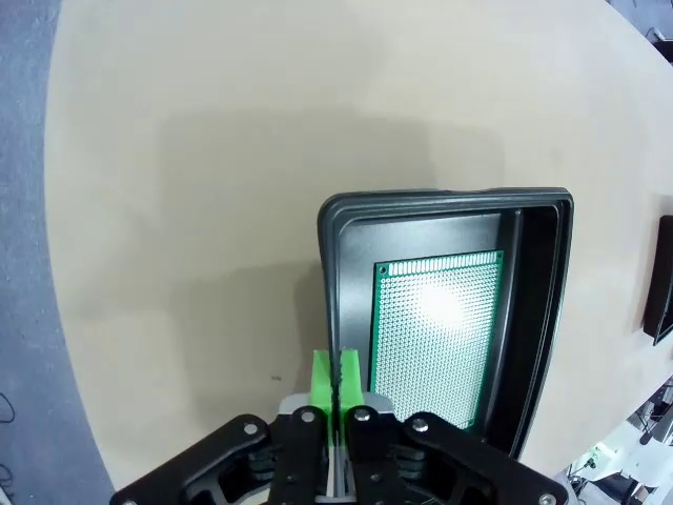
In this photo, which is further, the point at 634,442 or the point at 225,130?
the point at 634,442

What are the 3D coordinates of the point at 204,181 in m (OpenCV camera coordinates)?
(-0.062, -0.035, 0.168)

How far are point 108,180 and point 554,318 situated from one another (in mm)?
222

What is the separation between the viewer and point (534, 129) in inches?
9.40

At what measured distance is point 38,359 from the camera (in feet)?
2.894

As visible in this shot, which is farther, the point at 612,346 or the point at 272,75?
the point at 612,346

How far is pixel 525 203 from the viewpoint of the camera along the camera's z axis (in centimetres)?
13.9

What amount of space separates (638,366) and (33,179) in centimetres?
140.6

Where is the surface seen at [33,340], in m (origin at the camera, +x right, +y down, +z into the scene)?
(-0.926, 0.255, 0.867)

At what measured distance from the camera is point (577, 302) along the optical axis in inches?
12.13

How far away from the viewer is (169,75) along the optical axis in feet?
0.490

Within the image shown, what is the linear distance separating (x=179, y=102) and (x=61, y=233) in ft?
0.274

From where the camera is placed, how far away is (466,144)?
218 mm

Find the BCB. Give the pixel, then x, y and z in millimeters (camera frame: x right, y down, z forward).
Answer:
(436, 337), at (47, 38, 173)

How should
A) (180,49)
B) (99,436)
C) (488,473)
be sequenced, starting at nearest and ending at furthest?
(488,473)
(180,49)
(99,436)

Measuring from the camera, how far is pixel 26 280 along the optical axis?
2.721 feet

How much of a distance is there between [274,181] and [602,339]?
39.8 centimetres

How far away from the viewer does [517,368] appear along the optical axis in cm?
18.4
